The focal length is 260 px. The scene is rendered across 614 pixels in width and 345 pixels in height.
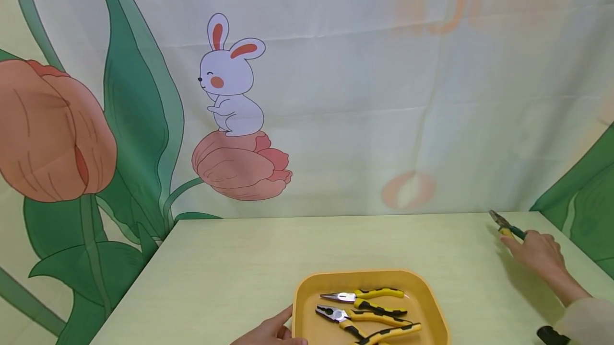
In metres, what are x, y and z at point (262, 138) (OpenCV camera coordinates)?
(-0.113, -0.079, 0.565)

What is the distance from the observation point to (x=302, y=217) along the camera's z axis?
2.439 feet

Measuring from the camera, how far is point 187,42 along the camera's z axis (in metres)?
0.442

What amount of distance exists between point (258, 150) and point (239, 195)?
16.9cm

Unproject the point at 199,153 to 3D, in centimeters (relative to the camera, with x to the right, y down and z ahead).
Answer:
(-26.3, -4.6, 59.2)

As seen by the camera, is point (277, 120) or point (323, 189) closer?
point (277, 120)

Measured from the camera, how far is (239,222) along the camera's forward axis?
2.406ft

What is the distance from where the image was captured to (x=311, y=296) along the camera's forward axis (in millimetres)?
506

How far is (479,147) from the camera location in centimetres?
59.0

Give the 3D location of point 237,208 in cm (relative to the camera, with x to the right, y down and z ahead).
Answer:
(-21.2, 11.5, 71.3)

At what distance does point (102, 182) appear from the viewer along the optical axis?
1.720ft

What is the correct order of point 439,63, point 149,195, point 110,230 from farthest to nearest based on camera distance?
point 149,195
point 110,230
point 439,63

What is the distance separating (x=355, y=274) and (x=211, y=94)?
1.592ft

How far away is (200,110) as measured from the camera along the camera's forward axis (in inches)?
20.44

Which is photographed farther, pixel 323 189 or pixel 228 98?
pixel 323 189

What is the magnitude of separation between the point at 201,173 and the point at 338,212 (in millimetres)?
375

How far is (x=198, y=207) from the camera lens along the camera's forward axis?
0.715 meters

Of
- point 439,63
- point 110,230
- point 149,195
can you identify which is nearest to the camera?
point 439,63

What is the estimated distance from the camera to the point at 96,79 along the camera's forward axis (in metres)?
0.500

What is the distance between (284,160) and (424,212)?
420mm

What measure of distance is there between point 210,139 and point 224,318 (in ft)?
1.322

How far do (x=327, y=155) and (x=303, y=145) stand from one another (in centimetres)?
6.4
